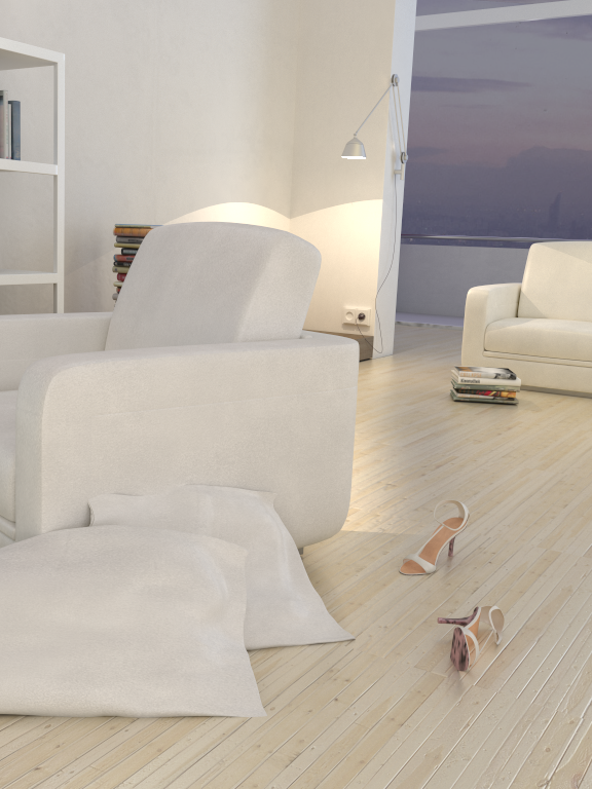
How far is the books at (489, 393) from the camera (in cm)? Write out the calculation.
Edges: (451, 393), (517, 393)
Actual size ≈ 34.9 cm
Size in the image = 517 - 451 = 66 px
Focal length ≈ 910 px
Depth = focal length · actual size / size in the image = 910 · 34.9 / 66 = 481.2 cm
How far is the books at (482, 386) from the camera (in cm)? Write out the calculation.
Edges: (452, 386), (520, 385)
Actual size ≈ 36.3 cm
Size in the image = √((520 - 452)² + (386 - 385)²) = 68 px
Depth = focal length · actual size / size in the image = 910 · 36.3 / 68 = 485.8 cm
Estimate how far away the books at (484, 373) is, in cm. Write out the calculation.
Edges: (452, 371), (515, 374)
Actual size ≈ 33.6 cm
Size in the image = √((515 - 452)² + (374 - 371)²) = 63 px
Depth = focal length · actual size / size in the image = 910 · 33.6 / 63 = 485.3 cm
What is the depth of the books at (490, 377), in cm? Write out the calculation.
Edges: (451, 377), (520, 380)
Actual size ≈ 36.6 cm
Size in the image = √((520 - 451)² + (380 - 377)²) = 69 px
Depth = focal length · actual size / size in the image = 910 · 36.6 / 69 = 482.7 cm
